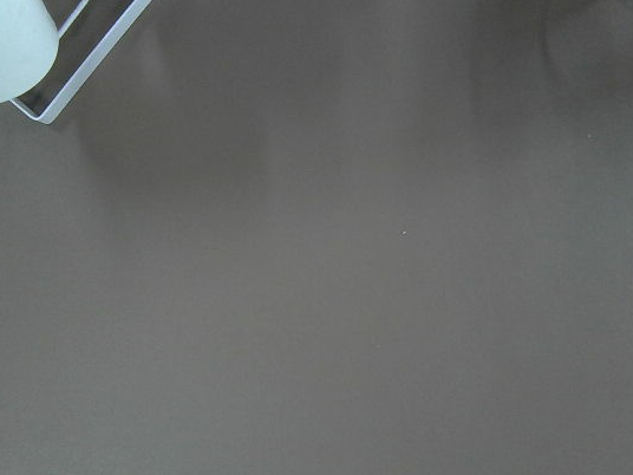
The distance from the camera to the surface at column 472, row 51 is 348 mm.
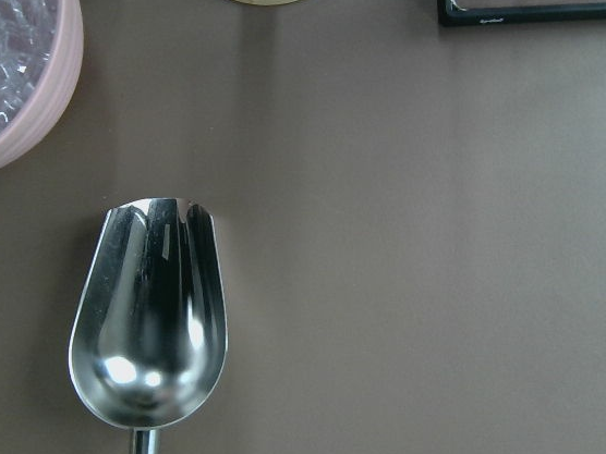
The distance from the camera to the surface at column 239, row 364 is 351 mm.
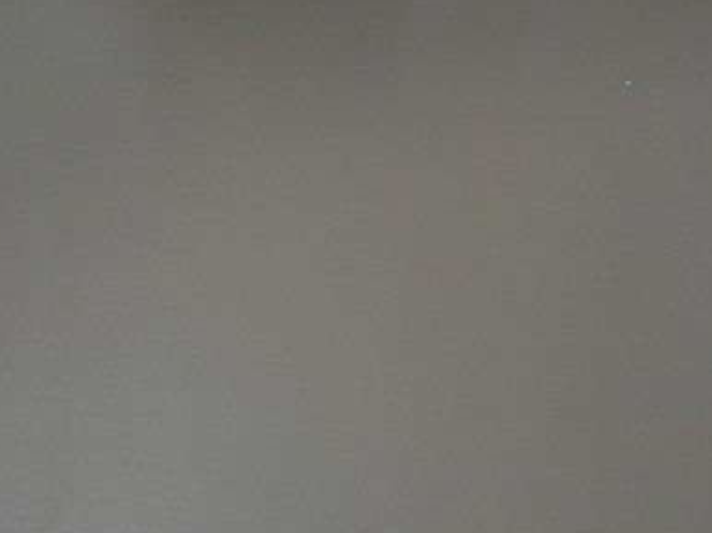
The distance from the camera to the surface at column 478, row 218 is 340 mm.
